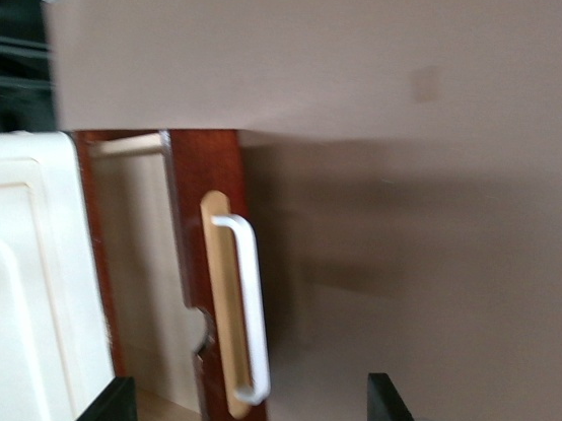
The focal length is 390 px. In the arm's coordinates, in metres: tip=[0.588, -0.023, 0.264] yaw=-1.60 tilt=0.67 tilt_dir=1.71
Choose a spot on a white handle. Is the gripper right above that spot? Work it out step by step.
White handle: pixel (253, 395)
Going straight down, the gripper lands at: (438, 230)
Gap right in the picture ≈ -0.110 m
Gap up in the picture ≈ -0.142 m
Picture right, in the arm's axes = (cos(yaw), sin(yaw)) = (cos(-1.60), sin(-1.60)) = (-0.029, -1.000)
Picture up, in the arm's axes = (-sin(yaw), cos(yaw)) = (1.000, -0.029)
Move = gap right × picture right + gap up × picture up = -0.110 × (-0.029, -1.000) + (-0.142) × (1.000, -0.029) = (-0.139, 0.114) m
Goal = tip + move = (0.588, -0.023) + (-0.139, 0.114) = (0.449, 0.091) m
Length of the move = √((-0.139)² + 0.114²) = 0.180 m
Lined up (within 0.02 m)? 0.180 ≥ 0.02, so no
